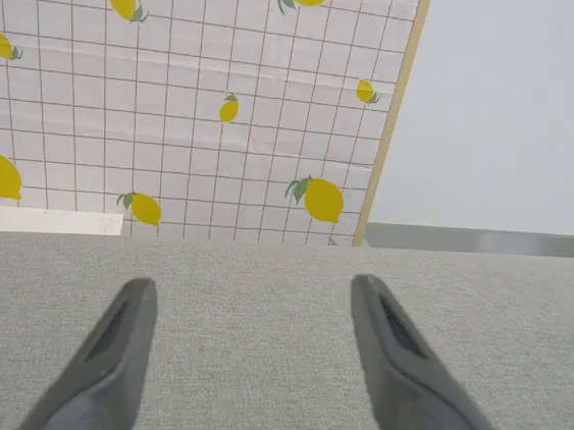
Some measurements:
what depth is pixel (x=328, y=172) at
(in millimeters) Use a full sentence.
Along the camera's viewing axis, pixel (x=328, y=172) is 963 mm out.

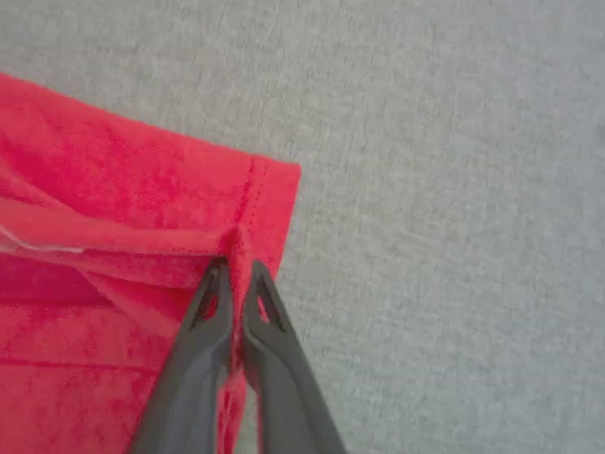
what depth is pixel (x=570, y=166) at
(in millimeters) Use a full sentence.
Along the camera's viewing axis, pixel (x=570, y=166) is 192 mm out.

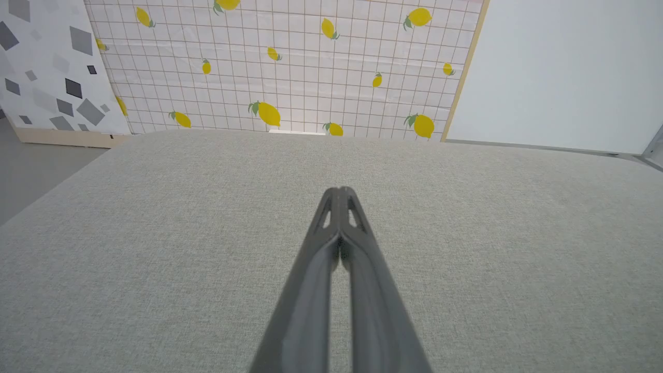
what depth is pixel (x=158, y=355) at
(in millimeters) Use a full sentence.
Along the camera's viewing axis, pixel (x=158, y=355) is 168 mm out.

